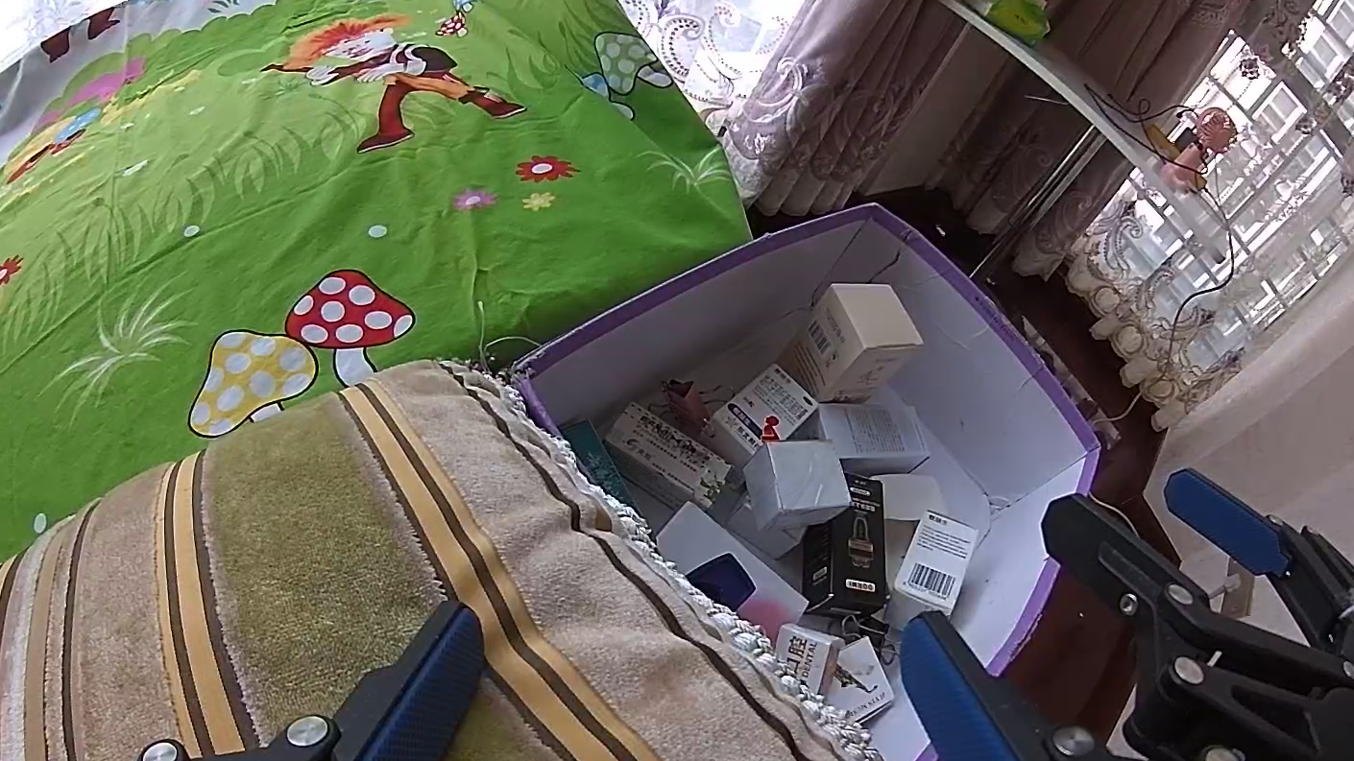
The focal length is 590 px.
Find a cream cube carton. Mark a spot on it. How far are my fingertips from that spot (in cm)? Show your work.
Where the fingertips would meet: at (688, 604), depth ≈ 13.1 cm
Cream cube carton: at (869, 340), depth ≈ 33.5 cm
Forward = object depth − fingertip depth = 33.5 − 13.1 = 20.4 cm
Right of the fingertips ≈ 10.7 cm
Down from the fingertips ≈ -10.0 cm
Distance = √(forward² + right² + down²) = √(20.4² + 10.7² + (-10.0)²) = 25.1 cm
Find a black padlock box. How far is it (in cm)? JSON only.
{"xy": [850, 551], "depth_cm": 33.1}
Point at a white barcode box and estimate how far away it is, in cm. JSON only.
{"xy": [936, 560], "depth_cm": 33.5}
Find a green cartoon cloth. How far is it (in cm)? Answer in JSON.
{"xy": [269, 172], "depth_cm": 26.1}
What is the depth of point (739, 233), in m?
0.333
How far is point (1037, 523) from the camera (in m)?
0.350
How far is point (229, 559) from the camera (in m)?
0.099
